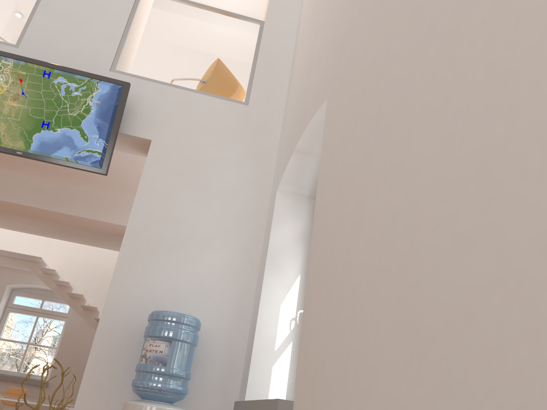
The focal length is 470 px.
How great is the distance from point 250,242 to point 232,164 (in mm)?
743

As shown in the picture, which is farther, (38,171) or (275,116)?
(38,171)

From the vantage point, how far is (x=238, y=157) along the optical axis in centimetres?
428

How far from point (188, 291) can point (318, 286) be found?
1.91 m

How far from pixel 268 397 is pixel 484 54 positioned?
9.16ft

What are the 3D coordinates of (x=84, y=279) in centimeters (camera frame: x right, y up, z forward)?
(-387, -153, 972)

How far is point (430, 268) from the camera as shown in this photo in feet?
3.70

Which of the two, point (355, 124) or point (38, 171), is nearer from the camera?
point (355, 124)

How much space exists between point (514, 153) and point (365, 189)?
32.2 inches

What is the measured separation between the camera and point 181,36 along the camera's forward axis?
185 inches

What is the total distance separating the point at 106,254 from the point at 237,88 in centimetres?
664

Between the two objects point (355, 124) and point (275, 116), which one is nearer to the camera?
point (355, 124)

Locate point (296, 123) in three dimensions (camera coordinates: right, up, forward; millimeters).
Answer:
(178, 625, 3637)

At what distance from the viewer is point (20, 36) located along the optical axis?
429cm

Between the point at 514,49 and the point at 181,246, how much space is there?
320 centimetres

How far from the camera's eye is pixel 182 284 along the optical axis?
3737 millimetres

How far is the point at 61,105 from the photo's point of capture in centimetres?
390

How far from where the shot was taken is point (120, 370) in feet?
11.2

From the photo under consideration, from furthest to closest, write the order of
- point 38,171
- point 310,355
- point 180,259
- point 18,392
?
point 18,392 > point 38,171 > point 180,259 > point 310,355

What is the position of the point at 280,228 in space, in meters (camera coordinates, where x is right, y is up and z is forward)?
(0.05, -0.19, 3.77)

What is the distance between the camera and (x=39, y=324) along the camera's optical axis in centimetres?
1112

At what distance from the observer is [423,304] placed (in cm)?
112

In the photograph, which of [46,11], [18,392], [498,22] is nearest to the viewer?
[498,22]
